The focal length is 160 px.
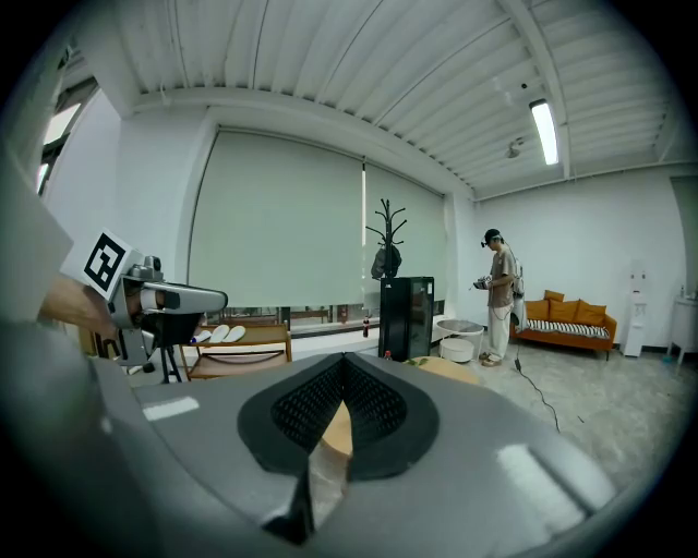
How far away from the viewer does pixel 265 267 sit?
142.0cm

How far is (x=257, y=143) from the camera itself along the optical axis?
52.47 inches

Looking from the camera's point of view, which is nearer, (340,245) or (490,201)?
(340,245)

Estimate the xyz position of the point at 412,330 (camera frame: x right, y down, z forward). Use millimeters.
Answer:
(595, 528, 1391)

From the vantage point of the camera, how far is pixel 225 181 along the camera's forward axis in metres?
1.225

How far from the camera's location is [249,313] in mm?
1422

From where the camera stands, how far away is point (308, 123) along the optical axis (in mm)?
1359

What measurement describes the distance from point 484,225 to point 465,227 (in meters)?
0.667

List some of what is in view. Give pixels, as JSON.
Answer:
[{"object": "table", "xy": [338, 428]}, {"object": "person", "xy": [501, 293]}]

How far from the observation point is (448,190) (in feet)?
8.173

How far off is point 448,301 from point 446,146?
2.410 meters

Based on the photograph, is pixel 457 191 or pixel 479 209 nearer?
pixel 457 191

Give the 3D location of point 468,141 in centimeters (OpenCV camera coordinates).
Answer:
(162.4, -176.1, 155.5)

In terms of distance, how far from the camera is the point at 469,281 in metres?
2.590

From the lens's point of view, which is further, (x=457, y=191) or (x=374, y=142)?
(x=457, y=191)

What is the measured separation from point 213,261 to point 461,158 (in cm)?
345.1

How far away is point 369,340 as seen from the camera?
1.652 meters

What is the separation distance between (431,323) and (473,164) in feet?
8.501
